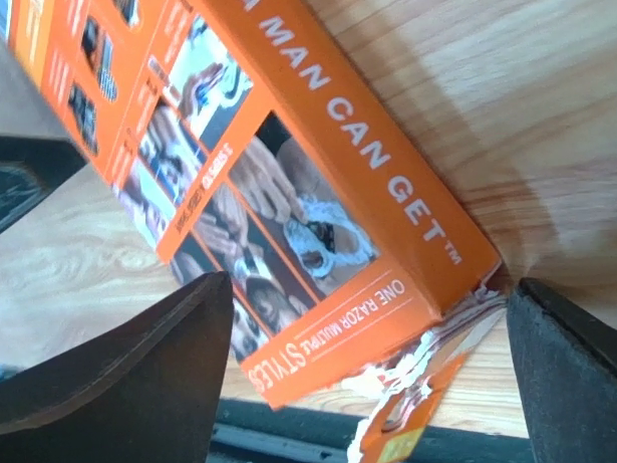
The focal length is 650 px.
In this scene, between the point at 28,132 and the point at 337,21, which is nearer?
the point at 337,21

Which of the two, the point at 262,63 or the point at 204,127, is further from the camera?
the point at 204,127

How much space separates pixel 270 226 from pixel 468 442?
0.320 feet

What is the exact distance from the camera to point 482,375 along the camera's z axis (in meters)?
0.173

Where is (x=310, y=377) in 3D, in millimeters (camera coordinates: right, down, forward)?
(1, 39, 178)

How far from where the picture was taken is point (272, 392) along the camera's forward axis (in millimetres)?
196

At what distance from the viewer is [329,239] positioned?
0.148m

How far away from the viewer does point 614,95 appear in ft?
0.362

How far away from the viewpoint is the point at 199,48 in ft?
0.496

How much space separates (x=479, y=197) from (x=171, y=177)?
8.8cm

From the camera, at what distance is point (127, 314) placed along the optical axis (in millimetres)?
345

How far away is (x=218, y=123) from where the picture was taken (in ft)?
0.518

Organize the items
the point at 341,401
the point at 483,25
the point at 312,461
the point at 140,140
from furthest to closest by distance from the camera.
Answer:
the point at 312,461
the point at 341,401
the point at 140,140
the point at 483,25

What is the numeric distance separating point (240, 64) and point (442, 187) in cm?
5.2

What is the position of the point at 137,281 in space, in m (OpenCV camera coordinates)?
(-0.079, 0.023, 0.314)

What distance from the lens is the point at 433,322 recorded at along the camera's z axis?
137 millimetres

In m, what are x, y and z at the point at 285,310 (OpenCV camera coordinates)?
(-0.006, 0.021, 0.173)

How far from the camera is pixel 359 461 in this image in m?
0.182

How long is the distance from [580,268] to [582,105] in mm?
36

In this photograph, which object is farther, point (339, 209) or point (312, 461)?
point (312, 461)

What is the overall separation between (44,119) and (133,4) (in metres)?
0.158

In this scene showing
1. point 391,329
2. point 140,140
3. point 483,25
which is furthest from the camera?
point 140,140

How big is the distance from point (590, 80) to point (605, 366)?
0.053 m
